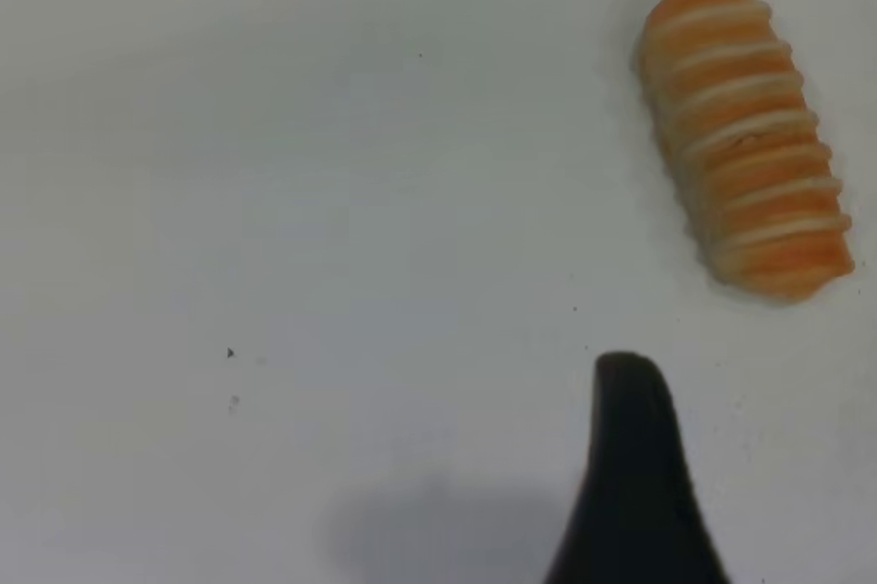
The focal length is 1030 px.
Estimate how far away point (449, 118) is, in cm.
46.4
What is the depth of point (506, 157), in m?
0.46
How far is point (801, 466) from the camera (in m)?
0.40
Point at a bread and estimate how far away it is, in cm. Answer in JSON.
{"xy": [736, 124], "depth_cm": 41.3}
